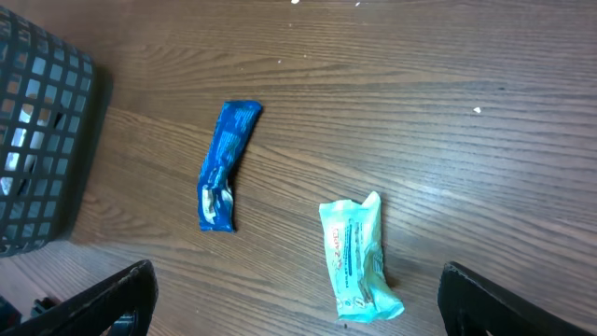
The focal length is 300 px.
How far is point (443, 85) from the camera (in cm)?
32.4
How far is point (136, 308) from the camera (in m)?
0.084
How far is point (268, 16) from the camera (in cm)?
43.2
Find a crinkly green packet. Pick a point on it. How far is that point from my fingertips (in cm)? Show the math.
Where the fingertips would meet: at (295, 277), depth ≈ 9.5 cm
Crinkly green packet: at (367, 302), depth ≈ 27.8 cm
Forward = object depth − fingertip depth = 27.8 − 9.5 = 18.3 cm
Right of the fingertips ≈ 6.7 cm
Down from the fingertips ≈ 9.1 cm
Distance = √(forward² + right² + down²) = √(18.3² + 6.7² + 9.1²) = 21.5 cm
